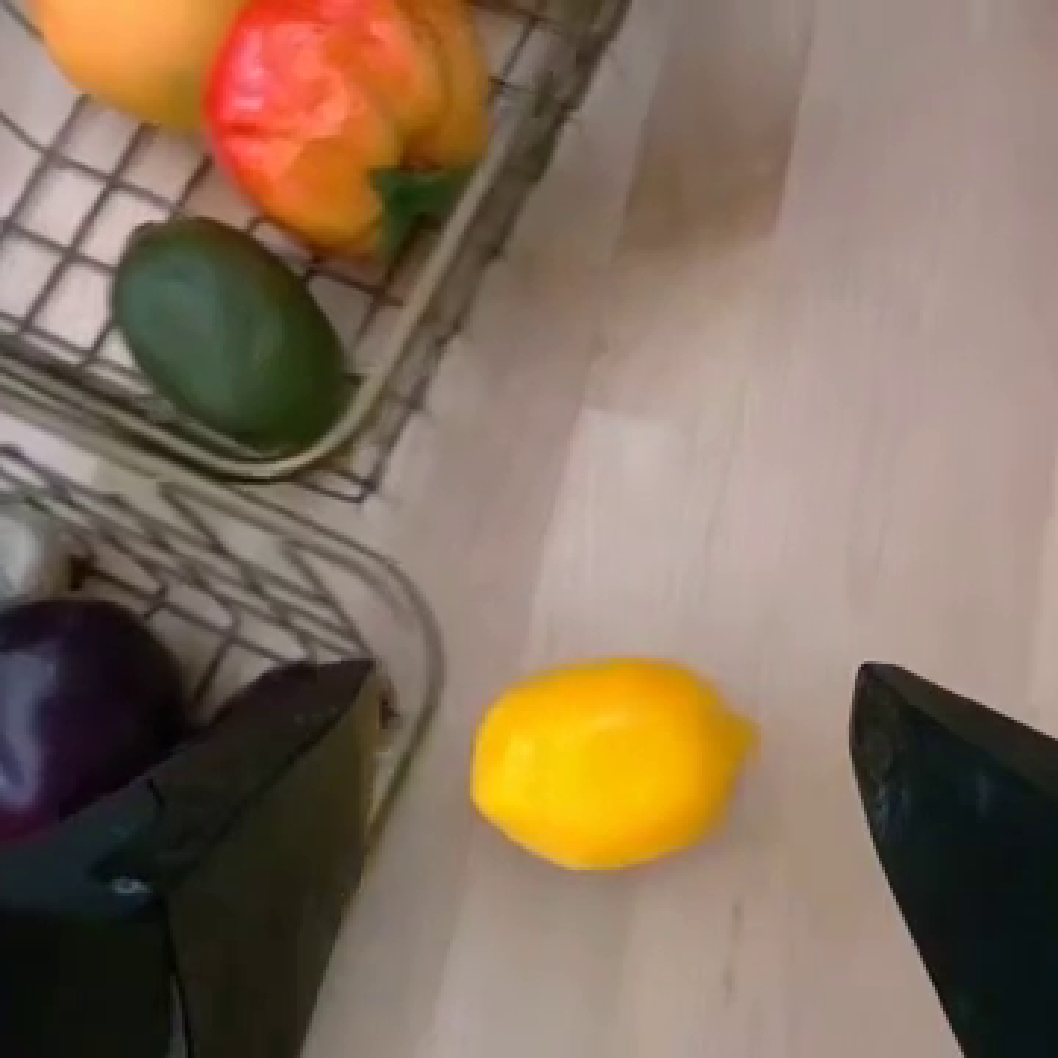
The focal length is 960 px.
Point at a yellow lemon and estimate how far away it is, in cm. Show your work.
Position in the image: (609, 736)
Edge pixels: (474, 764), (739, 764)
Size in pixels = 739 - 474 = 265 px
Physical size ~ 6.4 cm
Distance = focal length * physical size / size in pixels = 960 * 6.4 / 265 = 23.2 cm
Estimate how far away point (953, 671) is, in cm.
26.7
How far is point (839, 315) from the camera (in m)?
0.292
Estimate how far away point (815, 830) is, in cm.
26.0
